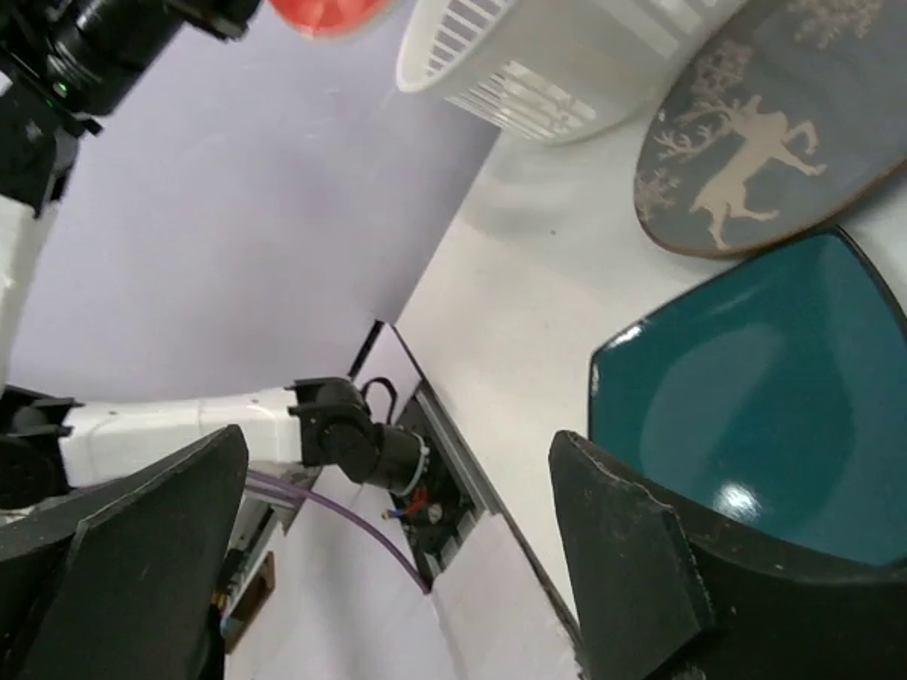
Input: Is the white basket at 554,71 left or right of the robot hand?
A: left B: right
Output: B
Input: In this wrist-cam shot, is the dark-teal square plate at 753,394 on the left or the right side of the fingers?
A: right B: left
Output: A
